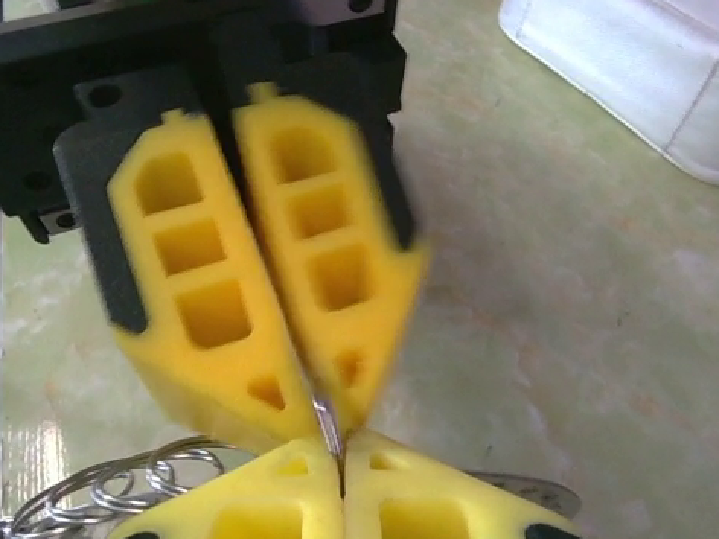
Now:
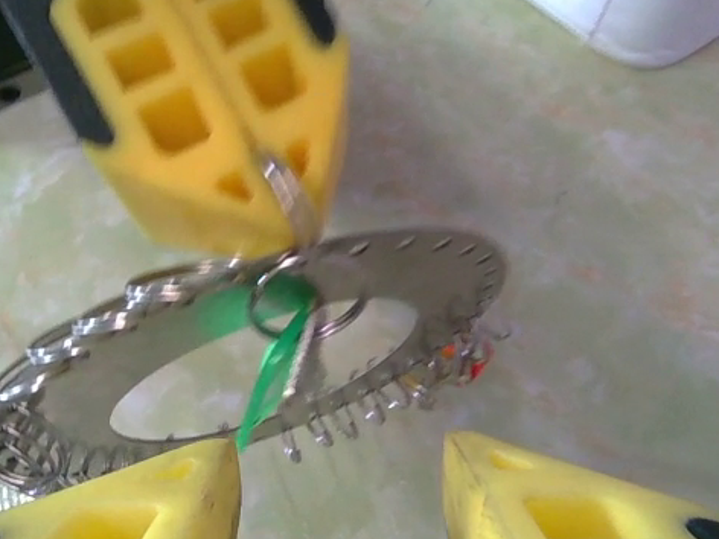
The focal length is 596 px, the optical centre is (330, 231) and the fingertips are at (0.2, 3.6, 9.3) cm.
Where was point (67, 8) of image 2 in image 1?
[126, 186]
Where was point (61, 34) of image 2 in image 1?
[115, 210]
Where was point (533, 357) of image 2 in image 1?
[584, 493]
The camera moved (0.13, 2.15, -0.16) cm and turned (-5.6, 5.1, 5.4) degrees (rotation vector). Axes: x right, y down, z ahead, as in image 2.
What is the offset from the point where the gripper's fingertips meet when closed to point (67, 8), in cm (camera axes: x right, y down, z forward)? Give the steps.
Match in image 1: (126, 186)
Lens distortion: small
With the camera's turn undone = (126, 186) rotated by (5.6, -5.1, -5.4) degrees = (56, 147)
Shift in y = 147 - 8 = 139 px
Pixels from centre = 147 - 231 = -84 px
Depth = (focal length · move down - pixels from centre · move ahead) / shift = (596 · 2.15 - (-84) · (-0.16)) / 139 = (1281.4 - 13.44) / 139 = 1267.96 / 139 = 9.1 cm
Right of the camera = (x - centre x) · depth / focal length = (67 - 330) · 9.1 / 596 = -4.0 cm
Down from the camera = (y - centre y) · depth / focal length = (8 - 231) · 9.1 / 596 = -3.4 cm
Offset = (right, down, depth) - fingertips = (-4.0, -3.4, 9.1) - (0.2, 3.6, 9.3) = (-4.2, -7.0, -0.2) cm
Between the fingers? no
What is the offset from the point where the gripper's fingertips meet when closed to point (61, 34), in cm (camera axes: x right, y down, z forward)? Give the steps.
Match in image 1: (115, 210)
Lens distortion: small
With the camera's turn undone = (115, 210) rotated by (5.6, -5.1, -5.4) degrees = (47, 173)
Shift in y = 173 - 34 = 139 px
Pixels from centre = 173 - 231 = -58 px
Depth = (focal length · move down - pixels from centre · move ahead) / shift = (596 · 2.15 - (-58) · (-0.16)) / 139 = (1281.4 - 9.28) / 139 = 1272.12 / 139 = 9.2 cm
Right of the camera = (x - centre x) · depth / focal length = (61 - 330) · 9.2 / 596 = -4.2 cm
Down from the camera = (y - centre y) · depth / focal length = (34 - 231) · 9.2 / 596 = -3.0 cm
Offset = (right, down, depth) - fingertips = (-4.2, -3.0, 9.2) - (0.2, 3.6, 9.3) = (-4.4, -6.6, -0.1) cm
Between the fingers? no
